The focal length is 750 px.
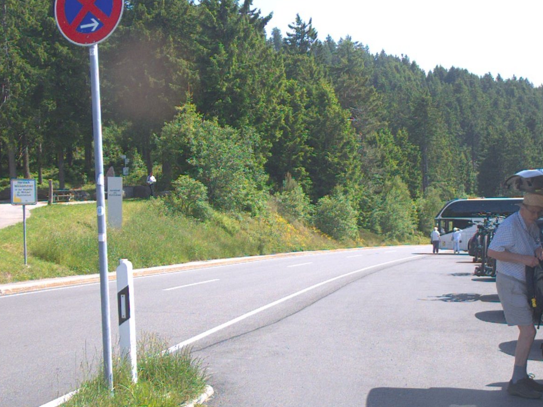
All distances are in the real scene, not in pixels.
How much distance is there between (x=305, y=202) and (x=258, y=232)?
2084cm

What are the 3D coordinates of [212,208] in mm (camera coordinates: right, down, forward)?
(-3840, 301, 49241)

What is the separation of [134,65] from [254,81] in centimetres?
1035

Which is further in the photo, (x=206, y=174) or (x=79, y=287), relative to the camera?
(x=206, y=174)

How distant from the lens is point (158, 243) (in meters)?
34.7

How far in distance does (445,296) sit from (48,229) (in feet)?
69.4

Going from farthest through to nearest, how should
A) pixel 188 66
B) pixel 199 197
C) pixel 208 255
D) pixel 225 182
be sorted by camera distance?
pixel 188 66, pixel 225 182, pixel 199 197, pixel 208 255

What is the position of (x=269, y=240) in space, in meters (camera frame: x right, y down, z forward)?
(-0.14, 2.39, 50.89)

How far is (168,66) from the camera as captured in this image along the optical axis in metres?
60.2

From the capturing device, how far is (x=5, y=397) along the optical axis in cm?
659

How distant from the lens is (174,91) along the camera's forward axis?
55.4 meters

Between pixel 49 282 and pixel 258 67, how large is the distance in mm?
39047

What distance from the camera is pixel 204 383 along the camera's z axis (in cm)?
632

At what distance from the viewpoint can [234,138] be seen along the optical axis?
161ft

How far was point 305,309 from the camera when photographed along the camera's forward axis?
43.2 feet

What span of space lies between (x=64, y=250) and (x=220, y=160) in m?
22.0

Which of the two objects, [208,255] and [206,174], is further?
[206,174]

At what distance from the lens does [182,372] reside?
633 cm

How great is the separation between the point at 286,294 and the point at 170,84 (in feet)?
154

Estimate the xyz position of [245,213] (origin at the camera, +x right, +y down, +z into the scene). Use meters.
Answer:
(-1.85, 0.68, 52.51)

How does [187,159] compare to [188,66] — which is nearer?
[187,159]

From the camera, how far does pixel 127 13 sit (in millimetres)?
5620

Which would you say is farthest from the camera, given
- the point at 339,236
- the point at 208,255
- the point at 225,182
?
the point at 339,236
